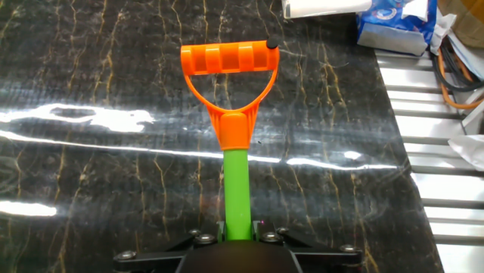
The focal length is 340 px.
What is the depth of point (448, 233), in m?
0.357
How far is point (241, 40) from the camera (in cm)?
48.9
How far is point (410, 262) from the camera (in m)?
0.338
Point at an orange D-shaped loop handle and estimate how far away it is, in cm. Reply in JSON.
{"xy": [246, 56], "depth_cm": 17.4}
